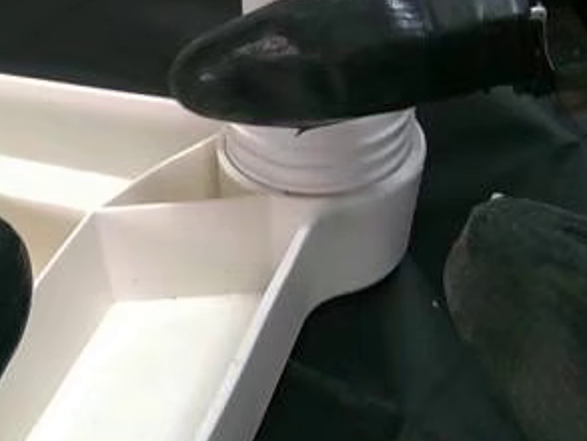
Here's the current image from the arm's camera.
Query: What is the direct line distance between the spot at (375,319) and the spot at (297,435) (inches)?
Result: approximately 1.8 in
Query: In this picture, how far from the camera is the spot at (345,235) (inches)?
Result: approximately 8.0 in
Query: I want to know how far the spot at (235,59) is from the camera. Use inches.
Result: approximately 6.0 in
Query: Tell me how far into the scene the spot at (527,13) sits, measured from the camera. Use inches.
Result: approximately 5.8 in
